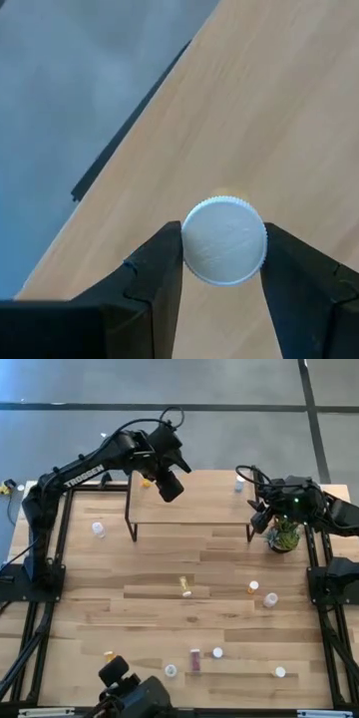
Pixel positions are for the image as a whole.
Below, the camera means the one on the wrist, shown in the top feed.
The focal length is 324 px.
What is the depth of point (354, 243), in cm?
17.8
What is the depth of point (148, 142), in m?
0.202
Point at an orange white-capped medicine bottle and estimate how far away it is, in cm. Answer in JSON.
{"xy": [223, 239], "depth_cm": 9.7}
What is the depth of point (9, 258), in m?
1.255
